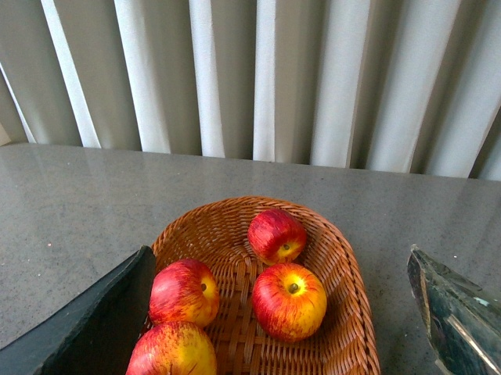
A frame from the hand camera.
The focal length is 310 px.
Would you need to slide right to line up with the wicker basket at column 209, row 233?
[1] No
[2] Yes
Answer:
1
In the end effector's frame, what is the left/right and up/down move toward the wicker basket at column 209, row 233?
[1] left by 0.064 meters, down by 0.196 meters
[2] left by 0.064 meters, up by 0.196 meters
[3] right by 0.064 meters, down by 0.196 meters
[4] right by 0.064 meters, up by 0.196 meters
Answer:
1
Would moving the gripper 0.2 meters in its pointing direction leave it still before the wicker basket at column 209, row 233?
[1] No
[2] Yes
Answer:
2
